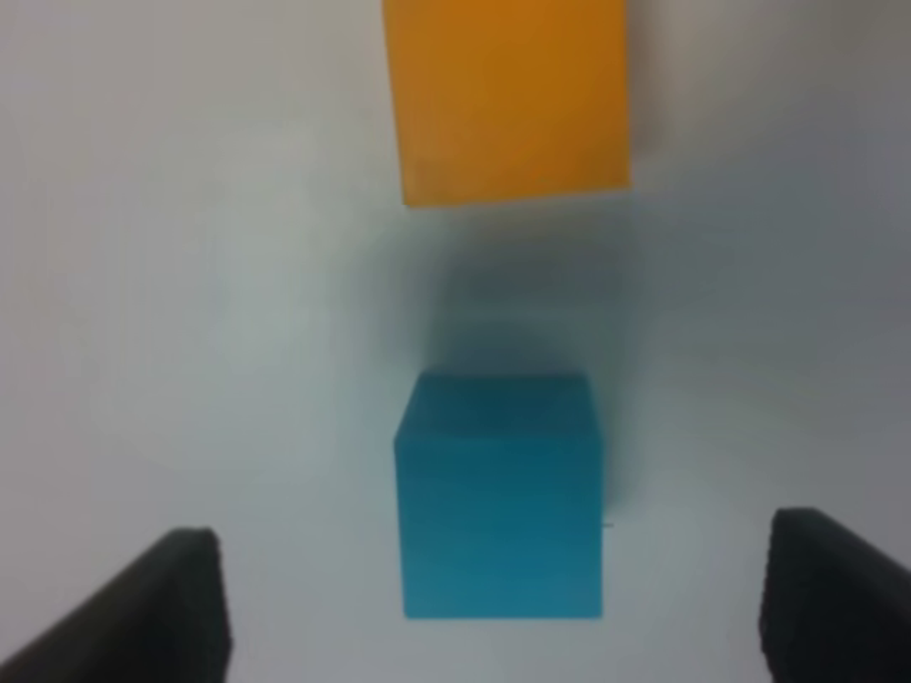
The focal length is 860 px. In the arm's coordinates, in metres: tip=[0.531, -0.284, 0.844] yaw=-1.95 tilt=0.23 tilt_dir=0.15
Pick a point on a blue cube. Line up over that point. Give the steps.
Blue cube: at (498, 493)
Spot straight below the gripper: (492, 444)
Error right in the image: about 0.002 m
Error up in the image: about -0.010 m
Image right, in the arm's axes = (cos(yaw), sin(yaw)) = (cos(-1.95), sin(-1.95)) = (-0.370, -0.929)
Image up, in the arm's axes = (-sin(yaw), cos(yaw)) = (0.929, -0.370)
Move = error right * image right + error up * image up = 0.002 * (-0.370, -0.929) + (-0.010) * (0.929, -0.370) = (-0.010, 0.002) m
New position = tip + move = (0.531, -0.284) + (-0.010, 0.002) = (0.521, -0.282) m
Length of the move = sqrt((-0.010)^2 + 0.002^2) = 0.010 m
Lined up already (within 0.02 m)? 0.010 < 0.02, so yes
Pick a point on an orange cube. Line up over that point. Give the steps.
Orange cube: at (504, 94)
Spot straight below the gripper: (492, 444)
Error right in the image: about 0.001 m
Error up in the image: about 0.066 m
Image right, in the arm's axes = (cos(yaw), sin(yaw)) = (cos(-1.95), sin(-1.95)) = (-0.370, -0.929)
Image up, in the arm's axes = (-sin(yaw), cos(yaw)) = (0.929, -0.370)
Move = error right * image right + error up * image up = 0.001 * (-0.370, -0.929) + 0.066 * (0.929, -0.370) = (0.061, -0.025) m
New position = tip + move = (0.531, -0.284) + (0.061, -0.025) = (0.592, -0.309) m
Length of the move = sqrt(0.061^2 + (-0.025)^2) = 0.066 m
Lined up already (within 0.02 m)? 0.066 >= 0.02, so no
